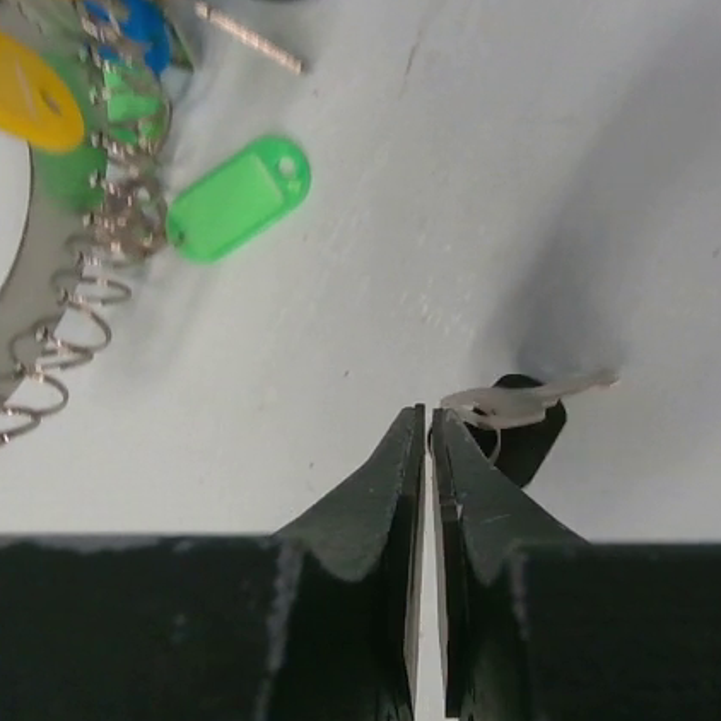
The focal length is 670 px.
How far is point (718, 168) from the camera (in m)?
0.17
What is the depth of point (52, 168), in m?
0.16
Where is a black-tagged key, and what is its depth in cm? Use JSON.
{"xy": [537, 393], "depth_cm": 18.9}
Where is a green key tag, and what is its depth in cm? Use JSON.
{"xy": [240, 193], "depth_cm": 19.6}
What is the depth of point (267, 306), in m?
0.21
